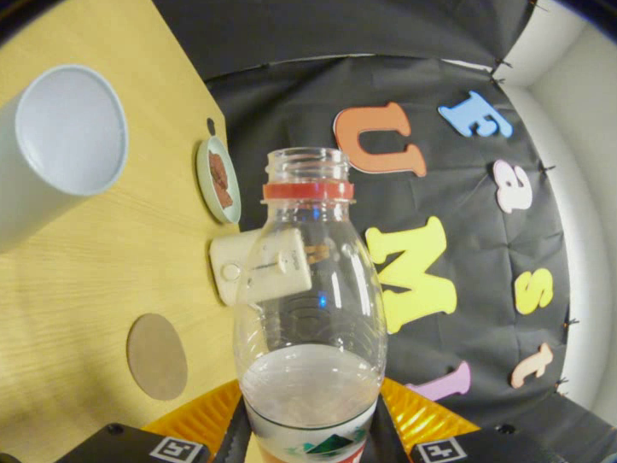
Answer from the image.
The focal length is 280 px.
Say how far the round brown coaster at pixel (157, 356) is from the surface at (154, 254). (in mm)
Approximately 150 mm.
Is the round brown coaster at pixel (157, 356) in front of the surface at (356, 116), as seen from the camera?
Yes
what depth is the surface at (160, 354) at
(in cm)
Around 26.0 cm.
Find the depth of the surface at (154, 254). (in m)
I'd estimate 0.326 m.
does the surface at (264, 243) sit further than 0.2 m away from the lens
No
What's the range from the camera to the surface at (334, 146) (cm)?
Depth: 85.9 cm.
